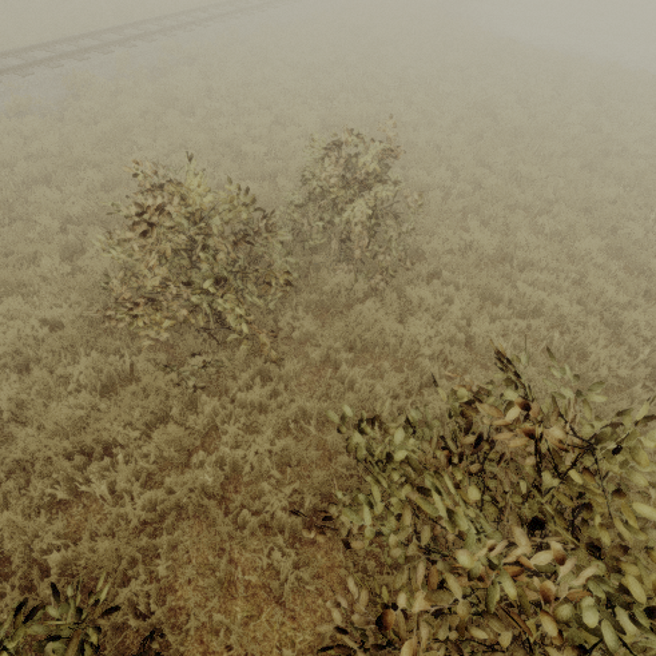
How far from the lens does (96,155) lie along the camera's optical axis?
9.10 meters

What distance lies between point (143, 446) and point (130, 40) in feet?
53.0

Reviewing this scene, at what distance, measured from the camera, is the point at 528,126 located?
1231cm

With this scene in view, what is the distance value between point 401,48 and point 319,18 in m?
5.39

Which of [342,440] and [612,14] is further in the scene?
[612,14]

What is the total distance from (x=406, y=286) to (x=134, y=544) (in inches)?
191

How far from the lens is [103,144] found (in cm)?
989

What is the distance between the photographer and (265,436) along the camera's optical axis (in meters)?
4.95

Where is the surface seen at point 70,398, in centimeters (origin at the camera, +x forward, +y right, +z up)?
(516, -318, -86)

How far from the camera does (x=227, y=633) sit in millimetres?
4208

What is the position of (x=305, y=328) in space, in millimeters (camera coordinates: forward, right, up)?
(6546, -364, 21)

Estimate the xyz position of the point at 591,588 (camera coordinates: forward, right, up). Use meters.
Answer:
(2.19, 1.24, -1.23)

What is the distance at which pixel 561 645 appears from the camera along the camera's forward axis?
7.17 ft

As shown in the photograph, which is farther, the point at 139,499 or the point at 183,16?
the point at 183,16

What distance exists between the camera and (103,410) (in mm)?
5369

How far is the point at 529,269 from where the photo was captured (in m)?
7.81

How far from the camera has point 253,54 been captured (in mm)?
16359

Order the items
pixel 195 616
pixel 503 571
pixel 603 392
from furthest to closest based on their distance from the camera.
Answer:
pixel 603 392 > pixel 195 616 > pixel 503 571

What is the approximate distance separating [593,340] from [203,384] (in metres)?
5.61

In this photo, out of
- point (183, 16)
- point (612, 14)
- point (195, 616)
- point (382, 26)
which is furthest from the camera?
point (612, 14)

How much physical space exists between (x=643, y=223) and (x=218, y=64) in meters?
12.8

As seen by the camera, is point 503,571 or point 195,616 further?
point 195,616
